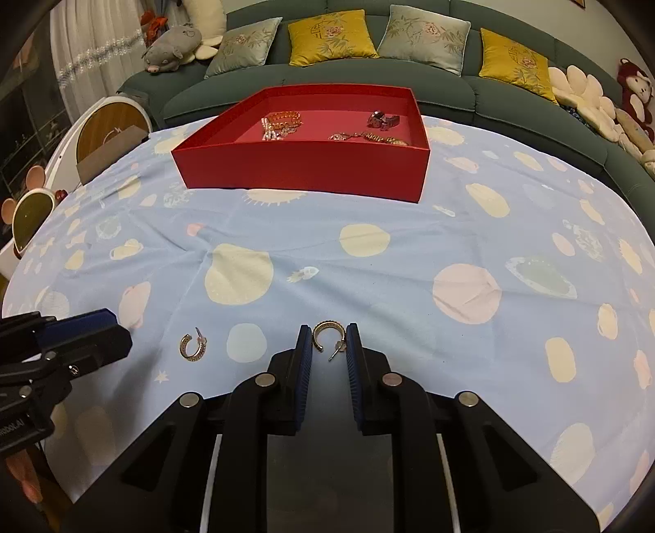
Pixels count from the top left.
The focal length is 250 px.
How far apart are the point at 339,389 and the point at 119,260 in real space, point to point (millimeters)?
About 227 mm
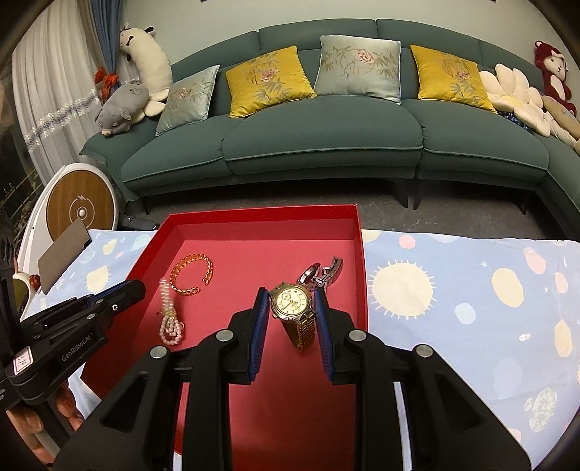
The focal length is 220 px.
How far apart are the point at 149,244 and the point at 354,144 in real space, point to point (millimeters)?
About 617 mm
